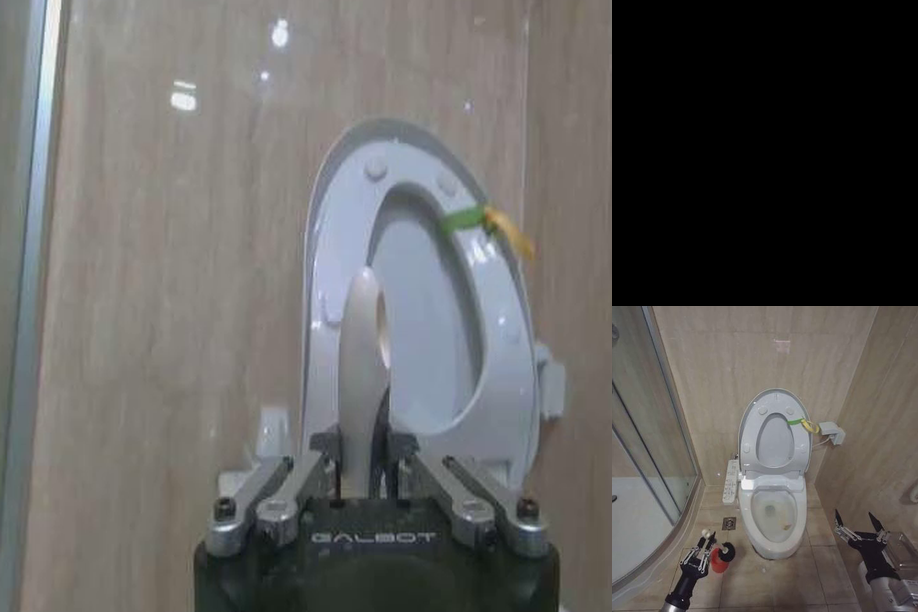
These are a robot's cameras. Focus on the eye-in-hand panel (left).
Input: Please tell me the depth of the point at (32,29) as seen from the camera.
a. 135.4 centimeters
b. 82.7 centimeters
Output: b.
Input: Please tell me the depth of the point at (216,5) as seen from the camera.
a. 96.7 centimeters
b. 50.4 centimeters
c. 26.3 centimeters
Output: a.
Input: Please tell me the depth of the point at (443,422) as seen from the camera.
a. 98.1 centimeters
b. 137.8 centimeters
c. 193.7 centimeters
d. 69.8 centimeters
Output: d.
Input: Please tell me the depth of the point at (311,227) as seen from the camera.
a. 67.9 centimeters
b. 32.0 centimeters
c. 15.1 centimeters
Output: a.
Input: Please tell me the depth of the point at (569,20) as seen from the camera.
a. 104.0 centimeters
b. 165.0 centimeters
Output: a.
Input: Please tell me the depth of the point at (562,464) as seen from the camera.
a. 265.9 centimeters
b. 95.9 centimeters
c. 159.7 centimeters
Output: b.
